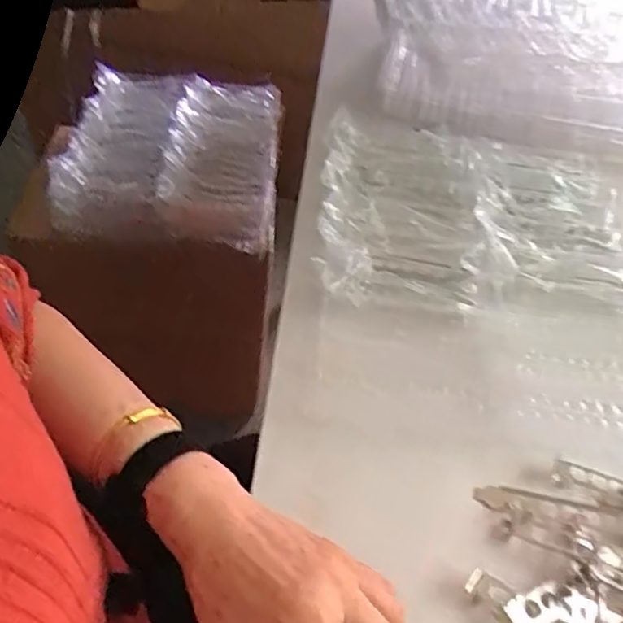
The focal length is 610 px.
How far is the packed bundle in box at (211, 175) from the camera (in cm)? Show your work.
Endpoints: (234, 84), (234, 248)
True size ~ 30.1 cm
Size in the image = 248 - 84 = 164 px
Depth = focal length * true size / size in the image = 610 * 30.1 / 164 = 112.0 cm
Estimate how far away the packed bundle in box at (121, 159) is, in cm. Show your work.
Endpoints: (124, 73), (82, 236)
True size ~ 28.8 cm
Size in the image = sqrt((124 - 82)**2 + (236 - 73)**2) = 168 px
Depth = focal length * true size / size in the image = 610 * 28.8 / 168 = 104.6 cm
